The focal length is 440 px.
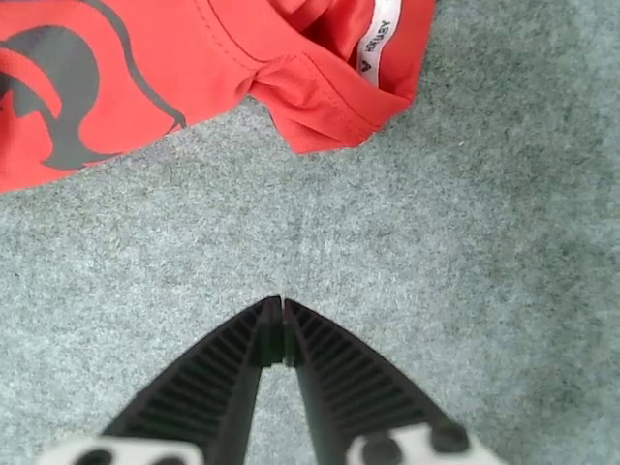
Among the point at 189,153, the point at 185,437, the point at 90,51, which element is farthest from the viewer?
the point at 189,153

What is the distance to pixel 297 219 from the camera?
21.9 centimetres

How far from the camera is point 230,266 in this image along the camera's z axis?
0.744ft

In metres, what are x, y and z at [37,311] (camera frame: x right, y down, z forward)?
(-0.146, 0.042, 0.237)

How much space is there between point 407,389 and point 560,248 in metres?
0.168

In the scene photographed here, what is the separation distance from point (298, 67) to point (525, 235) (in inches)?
5.48

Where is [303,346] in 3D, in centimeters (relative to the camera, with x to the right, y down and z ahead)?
(-0.1, 2.8, 11.0)

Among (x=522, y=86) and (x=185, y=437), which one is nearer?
(x=185, y=437)

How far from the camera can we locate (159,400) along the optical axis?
0.088 meters

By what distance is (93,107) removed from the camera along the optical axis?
0.555 ft

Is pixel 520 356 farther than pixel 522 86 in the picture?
Yes

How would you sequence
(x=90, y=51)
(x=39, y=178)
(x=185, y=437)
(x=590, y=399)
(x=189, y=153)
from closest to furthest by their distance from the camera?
(x=185, y=437) < (x=90, y=51) < (x=39, y=178) < (x=189, y=153) < (x=590, y=399)

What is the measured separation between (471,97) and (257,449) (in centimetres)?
22.0

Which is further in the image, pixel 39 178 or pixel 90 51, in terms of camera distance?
pixel 39 178

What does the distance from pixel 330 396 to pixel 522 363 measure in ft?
0.604

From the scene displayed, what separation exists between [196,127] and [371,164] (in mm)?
86

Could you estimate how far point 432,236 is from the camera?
21.9 centimetres

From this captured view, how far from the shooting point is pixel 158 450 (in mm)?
71

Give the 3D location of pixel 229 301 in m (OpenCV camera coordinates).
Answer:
(-0.042, 0.036, 0.231)

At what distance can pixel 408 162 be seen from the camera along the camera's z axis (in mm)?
210

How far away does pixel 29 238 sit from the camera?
227mm

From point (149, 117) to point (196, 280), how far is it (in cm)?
9.3

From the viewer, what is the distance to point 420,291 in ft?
0.743
